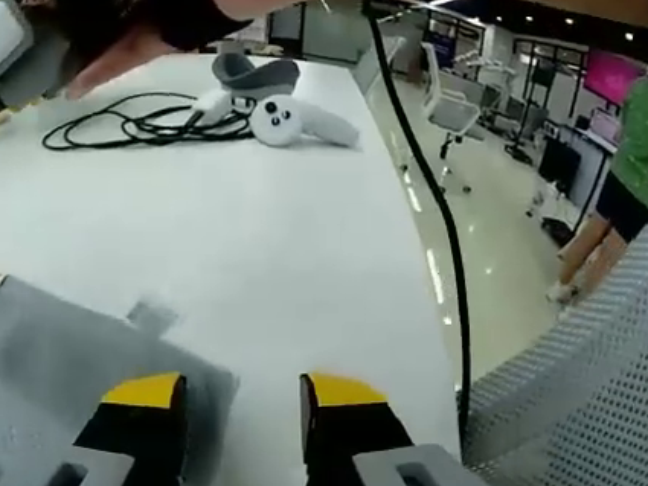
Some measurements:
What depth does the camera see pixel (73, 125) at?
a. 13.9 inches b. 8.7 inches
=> a.
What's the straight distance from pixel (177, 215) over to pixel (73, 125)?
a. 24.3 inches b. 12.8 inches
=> b.
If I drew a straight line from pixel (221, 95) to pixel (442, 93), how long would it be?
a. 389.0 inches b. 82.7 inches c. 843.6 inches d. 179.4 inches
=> b.
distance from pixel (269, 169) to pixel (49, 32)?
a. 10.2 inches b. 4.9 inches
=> a.
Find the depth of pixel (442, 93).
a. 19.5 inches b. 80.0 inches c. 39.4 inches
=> b.
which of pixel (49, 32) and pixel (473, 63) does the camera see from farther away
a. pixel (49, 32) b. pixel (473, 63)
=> b.
